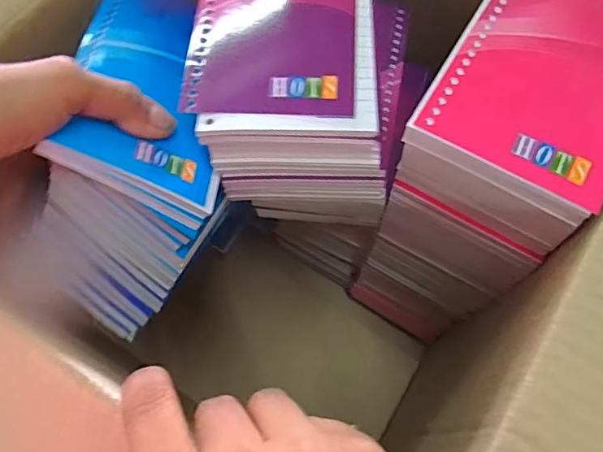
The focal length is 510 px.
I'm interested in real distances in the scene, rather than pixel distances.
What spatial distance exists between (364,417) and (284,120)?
300 mm

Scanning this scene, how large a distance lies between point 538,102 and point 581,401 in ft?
0.403

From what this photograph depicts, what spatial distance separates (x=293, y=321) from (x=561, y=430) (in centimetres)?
30.2

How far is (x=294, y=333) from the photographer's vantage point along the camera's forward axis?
1.513 feet

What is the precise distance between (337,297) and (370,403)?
9.1 centimetres

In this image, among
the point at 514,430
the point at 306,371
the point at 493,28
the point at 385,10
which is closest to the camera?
the point at 514,430

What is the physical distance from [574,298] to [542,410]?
0.042 meters

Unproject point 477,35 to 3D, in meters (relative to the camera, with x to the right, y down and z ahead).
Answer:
(0.083, -0.090, 0.241)

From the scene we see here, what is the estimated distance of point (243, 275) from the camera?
1.586ft

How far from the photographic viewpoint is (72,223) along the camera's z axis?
0.862ft

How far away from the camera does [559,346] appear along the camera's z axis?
0.188m

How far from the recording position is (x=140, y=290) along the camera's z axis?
278mm

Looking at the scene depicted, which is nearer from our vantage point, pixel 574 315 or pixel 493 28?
pixel 574 315

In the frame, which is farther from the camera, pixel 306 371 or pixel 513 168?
pixel 306 371

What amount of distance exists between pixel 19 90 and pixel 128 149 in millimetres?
52

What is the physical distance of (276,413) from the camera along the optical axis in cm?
17.8

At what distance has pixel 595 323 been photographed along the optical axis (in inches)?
7.51

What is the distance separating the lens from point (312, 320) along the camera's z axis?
1.515 feet

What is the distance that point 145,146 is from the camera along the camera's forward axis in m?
0.237

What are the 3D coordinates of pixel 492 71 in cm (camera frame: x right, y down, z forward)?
(8.7, -7.1, 23.4)

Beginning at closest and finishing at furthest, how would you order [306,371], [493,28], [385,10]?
1. [493,28]
2. [385,10]
3. [306,371]

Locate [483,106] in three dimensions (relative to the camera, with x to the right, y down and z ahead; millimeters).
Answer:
(80, -53, 227)

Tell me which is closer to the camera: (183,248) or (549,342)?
(549,342)
